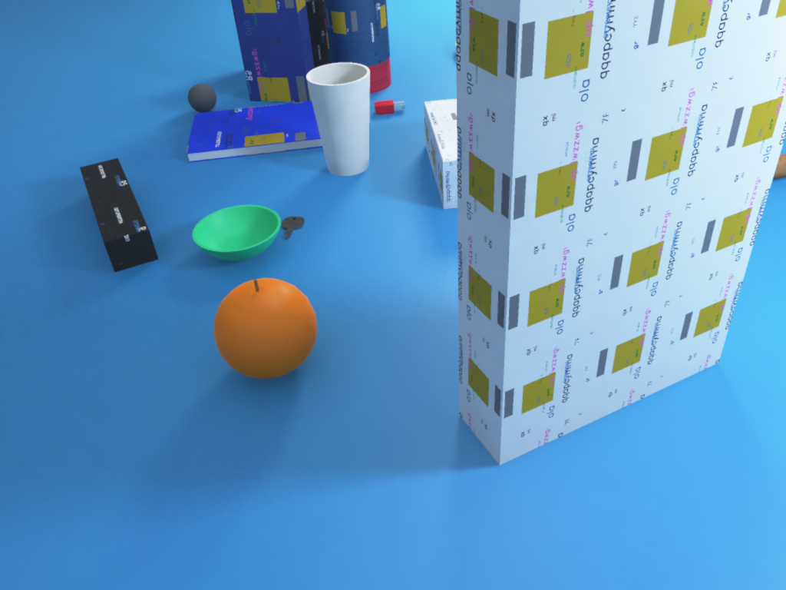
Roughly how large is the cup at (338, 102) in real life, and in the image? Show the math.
Real size: about 12.6 cm
Edges: (338, 63), (338, 174)
Apparent size = 174 - 63 = 111 px
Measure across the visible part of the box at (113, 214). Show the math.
Real size: about 4.2 cm
Edges: (97, 220), (138, 206)
Apparent size = sqrt((138 - 97)^2 + (220 - 206)^2) = 43 px
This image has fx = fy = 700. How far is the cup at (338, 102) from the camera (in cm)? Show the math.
Depth = focal length * real size / apparent size = 700 * 12.6 / 111 = 79.5 cm
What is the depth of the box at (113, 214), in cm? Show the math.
Depth = focal length * real size / apparent size = 700 * 4.2 / 43 = 68.4 cm
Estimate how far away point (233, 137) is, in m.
0.906
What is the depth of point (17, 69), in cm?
122.2
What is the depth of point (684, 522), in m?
0.435
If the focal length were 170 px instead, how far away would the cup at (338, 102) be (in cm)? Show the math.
Depth = focal length * real size / apparent size = 170 * 12.6 / 111 = 19.3 cm
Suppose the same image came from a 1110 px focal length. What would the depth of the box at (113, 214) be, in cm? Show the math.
Depth = focal length * real size / apparent size = 1110 * 4.2 / 43 = 108.4 cm
